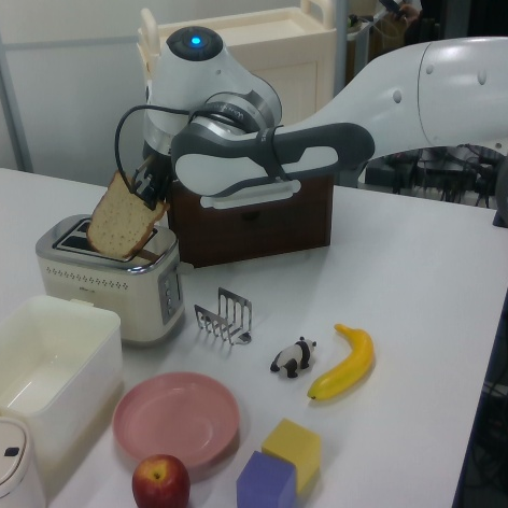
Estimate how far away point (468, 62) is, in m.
0.636
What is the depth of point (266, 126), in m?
0.840
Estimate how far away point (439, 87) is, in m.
0.650
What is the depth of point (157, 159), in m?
0.976
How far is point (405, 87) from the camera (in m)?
0.673
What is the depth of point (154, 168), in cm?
99.5
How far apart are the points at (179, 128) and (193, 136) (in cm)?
11.3
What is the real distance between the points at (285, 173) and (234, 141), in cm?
7.2
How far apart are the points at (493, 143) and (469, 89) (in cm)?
7.2
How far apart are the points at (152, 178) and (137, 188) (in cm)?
3.0
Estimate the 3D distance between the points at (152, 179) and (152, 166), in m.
0.026
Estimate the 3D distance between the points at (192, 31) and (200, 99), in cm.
8.5
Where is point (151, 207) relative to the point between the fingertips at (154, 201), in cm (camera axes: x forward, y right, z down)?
-2.1, -0.5, 1.1
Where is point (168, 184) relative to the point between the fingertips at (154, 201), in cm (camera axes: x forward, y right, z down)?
-4.1, 2.5, -2.5
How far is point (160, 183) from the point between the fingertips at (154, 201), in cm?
9.0
